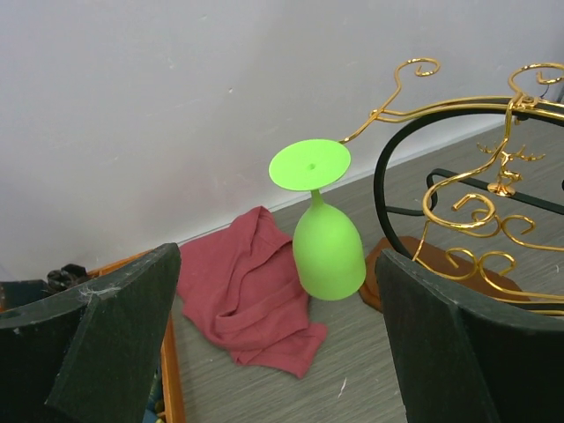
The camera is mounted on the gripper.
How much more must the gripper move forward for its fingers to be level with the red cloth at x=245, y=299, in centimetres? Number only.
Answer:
13.8
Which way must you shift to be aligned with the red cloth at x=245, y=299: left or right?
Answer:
left
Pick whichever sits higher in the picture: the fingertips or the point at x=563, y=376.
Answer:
the fingertips
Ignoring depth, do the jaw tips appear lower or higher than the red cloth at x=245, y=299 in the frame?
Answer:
higher
